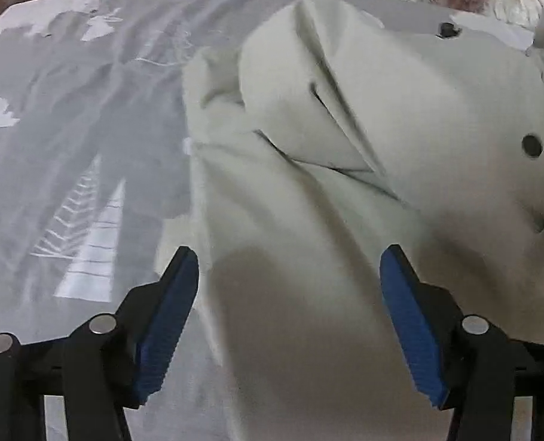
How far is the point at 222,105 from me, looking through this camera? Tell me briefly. The point at 222,105 lies at roughly 22.6 centimeters from the camera.
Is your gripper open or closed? My gripper is open, with its two fingers spread apart.
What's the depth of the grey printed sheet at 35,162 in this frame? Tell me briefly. In camera coordinates, the grey printed sheet at 35,162 has a depth of 21.7 centimeters.
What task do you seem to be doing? I seem to be handling or folding a pale green garment laid on a grey patterned sheet.
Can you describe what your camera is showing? A pale sage-green garment with dark buttons lies partly folded over on a grey sheet with white printed patterns, with two black and blue gripper fingers in the foreground.
